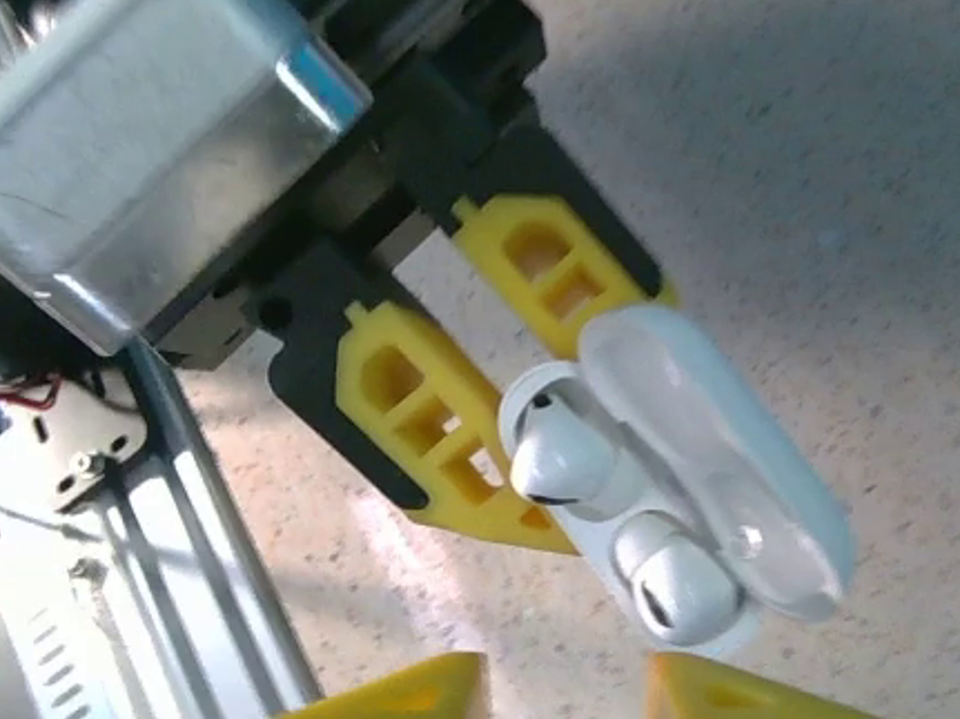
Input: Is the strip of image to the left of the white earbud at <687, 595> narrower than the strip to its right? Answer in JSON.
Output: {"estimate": "no"}
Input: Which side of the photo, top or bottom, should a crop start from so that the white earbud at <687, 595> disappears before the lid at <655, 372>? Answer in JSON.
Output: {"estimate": "bottom"}
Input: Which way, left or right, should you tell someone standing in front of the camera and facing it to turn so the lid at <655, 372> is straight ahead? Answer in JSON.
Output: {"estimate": "left"}
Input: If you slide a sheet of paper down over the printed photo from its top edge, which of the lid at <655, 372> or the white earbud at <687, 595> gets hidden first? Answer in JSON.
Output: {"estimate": "the lid"}
